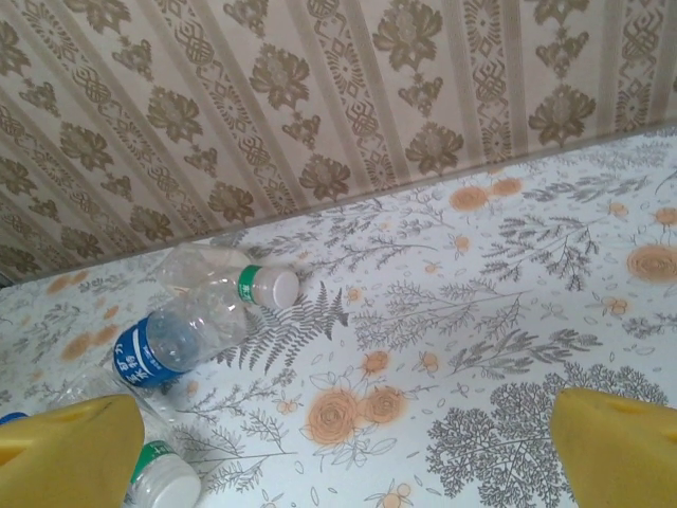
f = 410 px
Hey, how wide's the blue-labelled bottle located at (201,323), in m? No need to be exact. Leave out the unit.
0.06

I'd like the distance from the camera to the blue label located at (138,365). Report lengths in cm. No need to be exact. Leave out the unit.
37

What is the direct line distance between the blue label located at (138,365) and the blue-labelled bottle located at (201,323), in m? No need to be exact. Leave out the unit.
0.08

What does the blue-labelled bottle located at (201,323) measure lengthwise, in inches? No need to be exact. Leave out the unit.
7

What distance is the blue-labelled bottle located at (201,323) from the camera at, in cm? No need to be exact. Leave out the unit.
36

